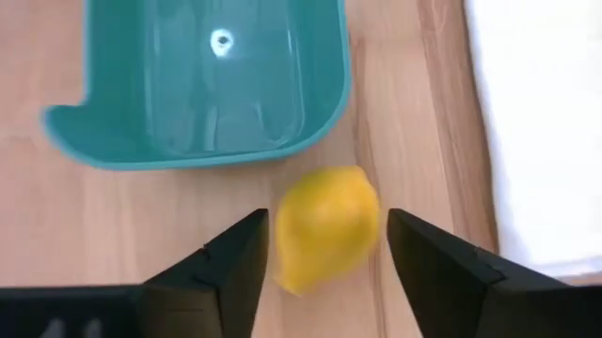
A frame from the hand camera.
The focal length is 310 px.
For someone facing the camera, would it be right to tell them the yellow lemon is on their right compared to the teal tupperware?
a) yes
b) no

b) no

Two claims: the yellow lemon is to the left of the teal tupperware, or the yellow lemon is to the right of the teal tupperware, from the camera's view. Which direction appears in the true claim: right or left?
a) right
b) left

a) right

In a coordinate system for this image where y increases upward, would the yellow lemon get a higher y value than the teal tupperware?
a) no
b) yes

a) no

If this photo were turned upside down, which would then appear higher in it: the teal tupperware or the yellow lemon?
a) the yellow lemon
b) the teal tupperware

a) the yellow lemon

